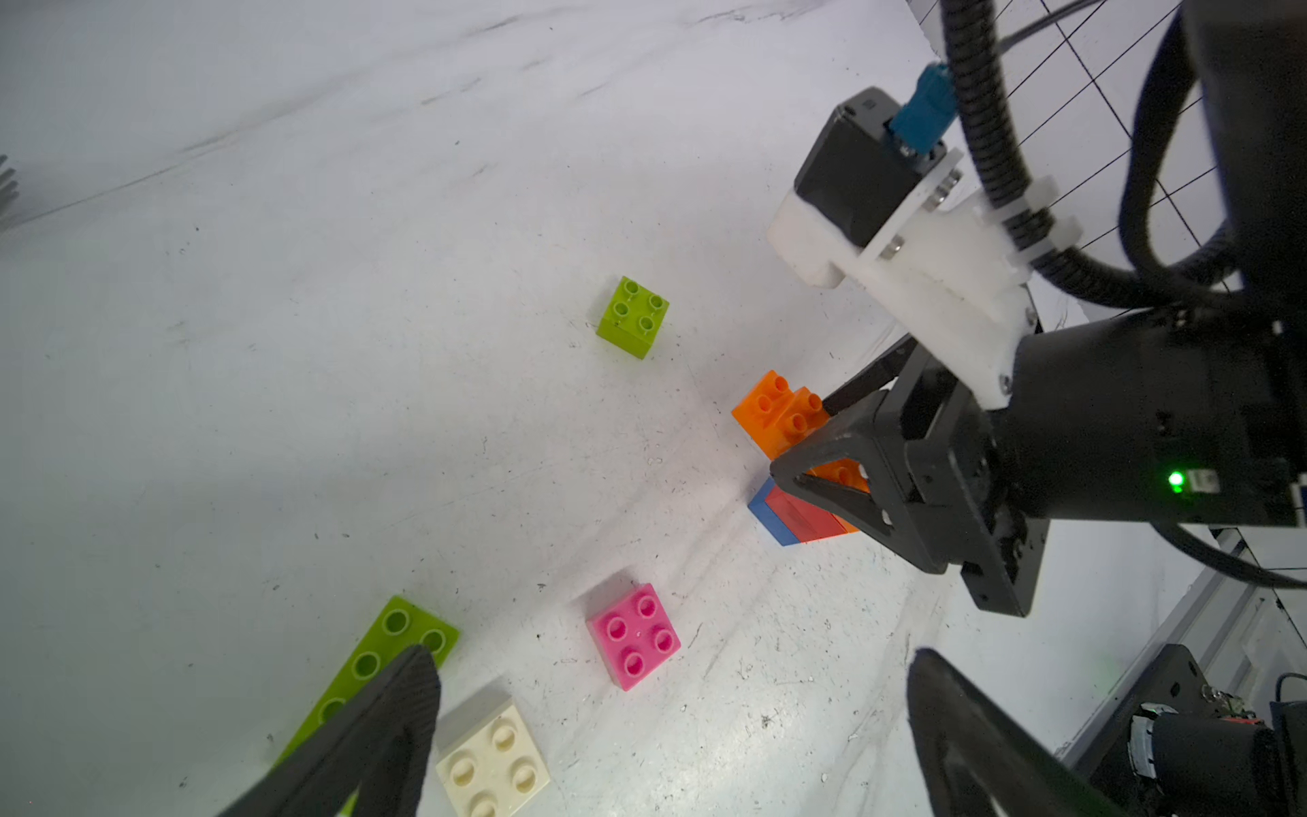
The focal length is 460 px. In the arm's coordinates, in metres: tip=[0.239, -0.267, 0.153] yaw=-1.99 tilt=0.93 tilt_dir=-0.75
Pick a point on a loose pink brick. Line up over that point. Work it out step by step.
Loose pink brick: pixel (634, 636)
Spot straight below the gripper: (560, 637)
Offset right in the image ≈ 0.029 m
Offset up in the image ≈ 0.001 m
Image right, in the arm's axes = (cos(yaw), sin(yaw)) = (cos(-1.99), sin(-1.99)) = (-0.407, -0.913)
Image up, in the arm's axes = (-sin(yaw), cos(yaw)) = (0.913, -0.407)
Move = offset right × image right + offset up × image up = 0.029 × (-0.407, -0.913) + 0.001 × (0.913, -0.407) = (-0.011, -0.027) m
Goal = tip + move = (0.239, -0.267) + (-0.011, -0.027) = (0.228, -0.294) m
Length of the move = √((-0.011)² + (-0.027)²) = 0.029 m
Lined up already (within 0.02 m)? 0.029 ≥ 0.02, so no
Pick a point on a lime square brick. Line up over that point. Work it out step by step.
Lime square brick: pixel (631, 316)
Spot straight below the gripper: (560, 637)
Offset right in the image ≈ 0.022 m
Offset up in the image ≈ 0.155 m
Image right, in the arm's axes = (cos(yaw), sin(yaw)) = (cos(-1.99), sin(-1.99)) = (-0.407, -0.913)
Image up, in the arm's axes = (-sin(yaw), cos(yaw)) = (0.913, -0.407)
Move = offset right × image right + offset up × image up = 0.022 × (-0.407, -0.913) + 0.155 × (0.913, -0.407) = (0.133, -0.083) m
Goal = tip + move = (0.239, -0.267) + (0.133, -0.083) = (0.372, -0.350) m
Length of the move = √(0.133² + (-0.083)²) = 0.157 m
Lined up already (within 0.02 m)? 0.157 ≥ 0.02, so no
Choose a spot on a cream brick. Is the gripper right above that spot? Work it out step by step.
Cream brick: pixel (490, 762)
Spot straight below the gripper: (560, 637)
Offset right in the image ≈ -0.026 m
Offset up in the image ≈ -0.038 m
Image right, in the arm's axes = (cos(yaw), sin(yaw)) = (cos(-1.99), sin(-1.99)) = (-0.407, -0.913)
Image up, in the arm's axes = (-sin(yaw), cos(yaw)) = (0.913, -0.407)
Move = offset right × image right + offset up × image up = -0.026 × (-0.407, -0.913) + (-0.038) × (0.913, -0.407) = (-0.024, 0.039) m
Goal = tip + move = (0.239, -0.267) + (-0.024, 0.039) = (0.215, -0.228) m
Length of the move = √((-0.024)² + 0.039²) = 0.046 m
Lined up (within 0.02 m)? 0.046 ≥ 0.02, so no
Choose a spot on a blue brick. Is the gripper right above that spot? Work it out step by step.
Blue brick: pixel (764, 513)
Spot straight below the gripper: (560, 637)
Offset right in the image ≈ 0.106 m
Offset up in the image ≈ 0.058 m
Image right, in the arm's axes = (cos(yaw), sin(yaw)) = (cos(-1.99), sin(-1.99)) = (-0.407, -0.913)
Image up, in the arm's axes = (-sin(yaw), cos(yaw)) = (0.913, -0.407)
Move = offset right × image right + offset up × image up = 0.106 × (-0.407, -0.913) + 0.058 × (0.913, -0.407) = (0.010, -0.120) m
Goal = tip + move = (0.239, -0.267) + (0.010, -0.120) = (0.249, -0.387) m
Length of the move = √(0.010² + (-0.120)²) = 0.120 m
Lined up (within 0.02 m)? 0.120 ≥ 0.02, so no
